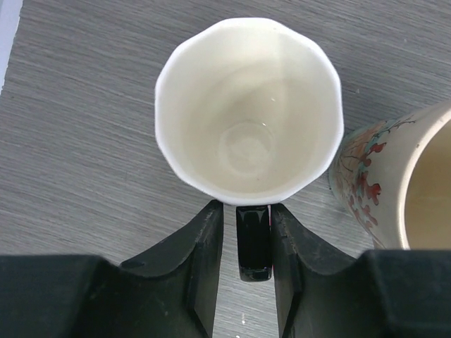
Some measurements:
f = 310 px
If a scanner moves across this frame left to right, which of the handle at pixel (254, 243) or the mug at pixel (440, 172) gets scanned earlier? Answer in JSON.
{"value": "the handle"}
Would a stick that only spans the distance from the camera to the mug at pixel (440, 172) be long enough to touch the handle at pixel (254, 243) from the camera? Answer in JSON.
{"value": "yes"}
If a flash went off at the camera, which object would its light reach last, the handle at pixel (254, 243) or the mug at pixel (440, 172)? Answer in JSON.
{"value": "the mug"}
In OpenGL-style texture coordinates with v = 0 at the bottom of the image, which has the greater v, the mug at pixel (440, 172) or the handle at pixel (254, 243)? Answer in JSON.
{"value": "the mug"}
